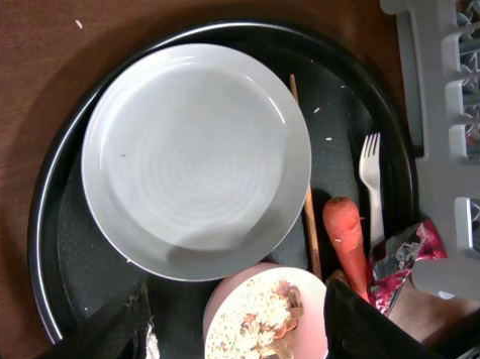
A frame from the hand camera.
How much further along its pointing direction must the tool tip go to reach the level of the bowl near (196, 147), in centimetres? Roughly 18.5 centimetres ahead of the tips.
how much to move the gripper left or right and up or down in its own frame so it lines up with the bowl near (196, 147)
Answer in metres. You'd move 0.035 metres to the left and 0.021 metres down.
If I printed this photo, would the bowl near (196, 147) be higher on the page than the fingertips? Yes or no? Yes.
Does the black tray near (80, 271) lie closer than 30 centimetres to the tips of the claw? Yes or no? yes
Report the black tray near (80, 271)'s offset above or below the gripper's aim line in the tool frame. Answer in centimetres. You'd move 9.9 centimetres down.
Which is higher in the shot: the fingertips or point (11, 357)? The fingertips are higher in the shot.
